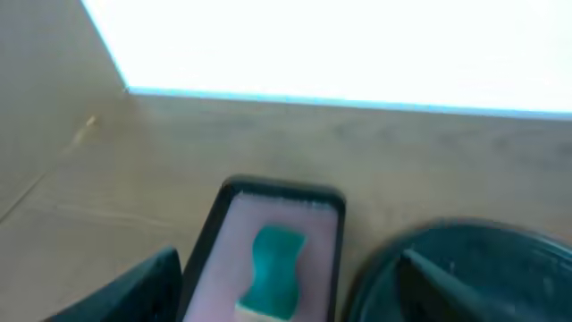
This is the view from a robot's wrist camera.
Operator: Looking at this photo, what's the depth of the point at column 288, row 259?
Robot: ~36.6 centimetres
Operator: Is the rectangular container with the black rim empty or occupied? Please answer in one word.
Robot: Occupied
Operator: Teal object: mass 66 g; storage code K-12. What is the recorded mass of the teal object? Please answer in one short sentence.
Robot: The recorded mass of the teal object is 66 g.
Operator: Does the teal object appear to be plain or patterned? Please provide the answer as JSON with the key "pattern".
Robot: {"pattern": "plain"}
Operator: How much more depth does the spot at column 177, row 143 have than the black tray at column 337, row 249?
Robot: ~17.8 centimetres
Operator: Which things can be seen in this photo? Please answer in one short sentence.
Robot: A black-rimmed rectangular tray holding a teal object, a dark rounded container, and dark gripper fingers are visible on a brownish-grey surface.
